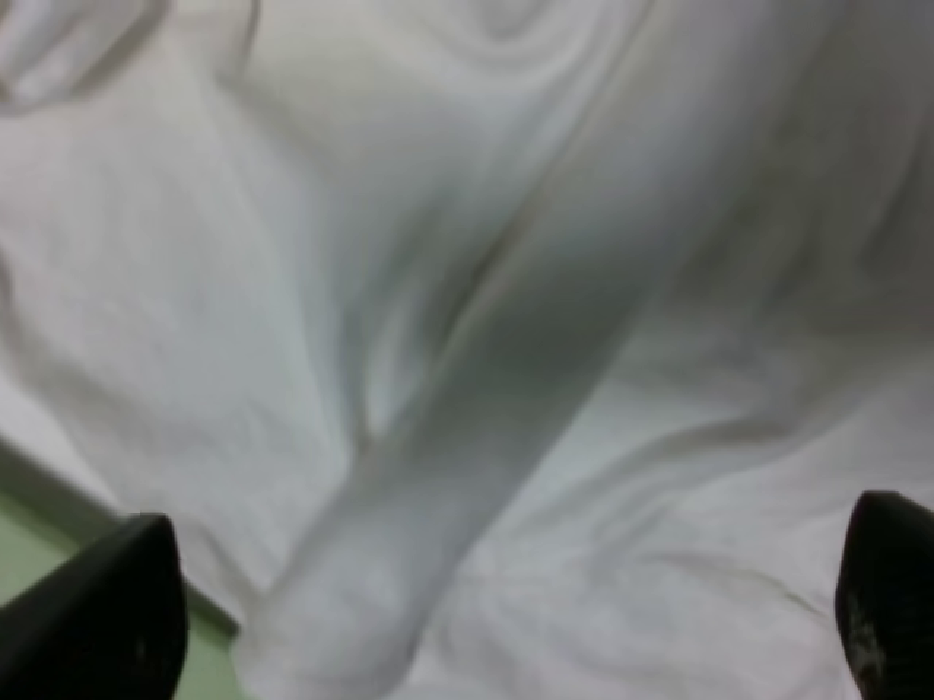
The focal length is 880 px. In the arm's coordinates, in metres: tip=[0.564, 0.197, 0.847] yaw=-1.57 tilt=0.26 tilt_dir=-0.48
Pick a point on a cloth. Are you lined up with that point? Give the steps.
Cloth: at (493, 324)
Going straight down, the gripper lands at: (438, 408)
Error right in the picture ≈ 0.015 m
Error up in the picture ≈ 0.021 m
Picture right, in the arm's axes = (cos(yaw), sin(yaw)) = (cos(-1.57), sin(-1.57)) = (0.001, -1.000)
Picture up, in the arm's axes = (-sin(yaw), cos(yaw)) = (1.000, 0.001)
Move = error right × picture right + error up × picture up = 0.015 × (0.001, -1.000) + 0.021 × (1.000, 0.001) = (0.021, -0.015) m
New position = tip + move = (0.564, 0.197) + (0.021, -0.015) = (0.585, 0.182) m
Length of the move = √(0.021² + (-0.015)²) = 0.026 m
Lined up (within 0.02 m)? 0.026 ≥ 0.02, so no
